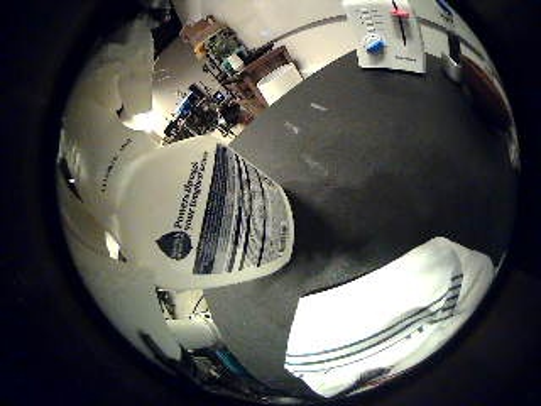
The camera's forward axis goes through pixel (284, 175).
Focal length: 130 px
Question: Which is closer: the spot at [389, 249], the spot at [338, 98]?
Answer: spot at [389, 249]

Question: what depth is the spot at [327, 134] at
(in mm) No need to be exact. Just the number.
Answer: 182

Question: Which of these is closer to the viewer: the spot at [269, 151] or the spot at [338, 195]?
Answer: spot at [338, 195]

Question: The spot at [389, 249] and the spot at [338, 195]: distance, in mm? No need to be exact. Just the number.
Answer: 77

